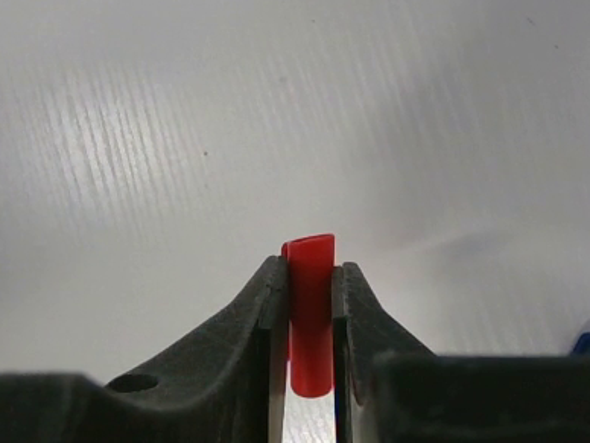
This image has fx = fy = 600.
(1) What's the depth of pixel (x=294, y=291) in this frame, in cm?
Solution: approximately 14.7 cm
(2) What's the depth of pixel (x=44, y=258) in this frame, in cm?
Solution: approximately 23.6 cm
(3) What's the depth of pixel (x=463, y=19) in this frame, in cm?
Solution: approximately 18.5 cm
